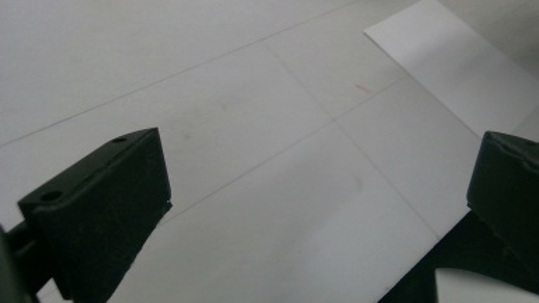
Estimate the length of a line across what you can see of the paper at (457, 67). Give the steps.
Real span: about 14.6 cm
Opposite edges: (393, 17), (523, 119)
Span in the image = sqrt((523 - 393)^2 + (119 - 17)^2) = 165 px
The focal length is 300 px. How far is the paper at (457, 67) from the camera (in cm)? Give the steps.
Distance = focal length * real span / span in the image = 300 * 14.6 / 165 = 26.5 cm
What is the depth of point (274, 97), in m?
0.22
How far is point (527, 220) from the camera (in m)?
0.07
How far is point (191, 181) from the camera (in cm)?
18.3
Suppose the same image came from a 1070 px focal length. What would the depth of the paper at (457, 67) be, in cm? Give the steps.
Distance = focal length * real span / span in the image = 1070 * 14.6 / 165 = 94.7 cm
